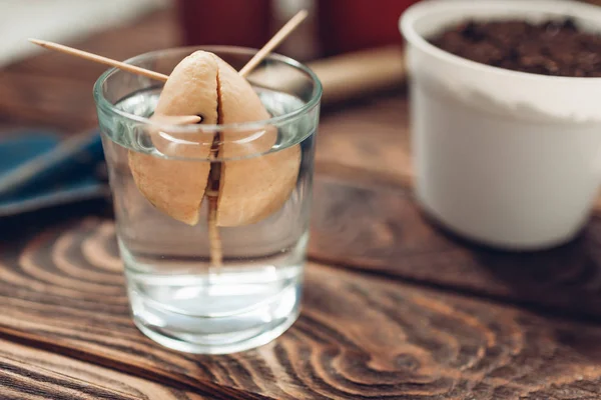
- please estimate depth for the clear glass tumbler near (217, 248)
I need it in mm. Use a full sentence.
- The clear glass tumbler near (217, 248) has a depth from the camera of 309 mm.
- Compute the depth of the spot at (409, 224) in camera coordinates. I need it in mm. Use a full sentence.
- Relative to the camera, the spot at (409, 224) sits at a depth of 388 mm.
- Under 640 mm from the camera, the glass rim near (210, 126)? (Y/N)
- Y.
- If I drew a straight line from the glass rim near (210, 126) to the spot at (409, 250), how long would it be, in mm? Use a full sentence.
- Between the glass rim near (210, 126) and the spot at (409, 250), the distance is 123 mm.
